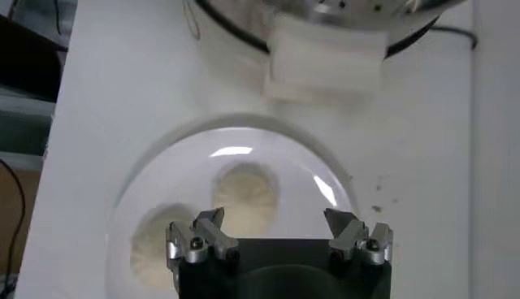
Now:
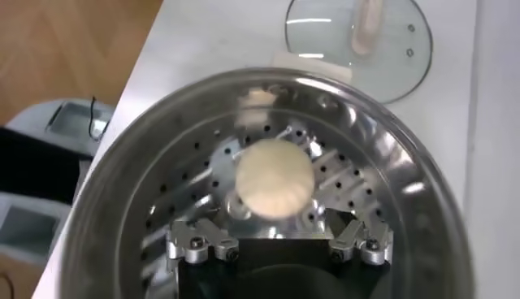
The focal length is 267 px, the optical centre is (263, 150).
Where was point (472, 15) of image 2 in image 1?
out of view
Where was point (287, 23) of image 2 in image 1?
out of view
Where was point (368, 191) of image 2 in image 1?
out of view
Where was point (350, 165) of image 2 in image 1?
out of view
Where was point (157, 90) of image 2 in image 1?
out of view
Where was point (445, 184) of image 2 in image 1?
out of view
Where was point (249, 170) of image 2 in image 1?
out of view
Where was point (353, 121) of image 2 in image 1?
out of view
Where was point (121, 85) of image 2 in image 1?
out of view
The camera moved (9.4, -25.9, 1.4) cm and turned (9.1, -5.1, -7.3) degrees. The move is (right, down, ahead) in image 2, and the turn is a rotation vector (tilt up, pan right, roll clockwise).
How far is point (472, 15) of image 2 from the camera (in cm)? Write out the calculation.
Match in image 1: out of view, so can't triangulate
Estimated depth ≈ 53.4 cm
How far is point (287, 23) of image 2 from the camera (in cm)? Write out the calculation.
Match in image 1: out of view, so can't triangulate
Estimated depth ≈ 49.9 cm
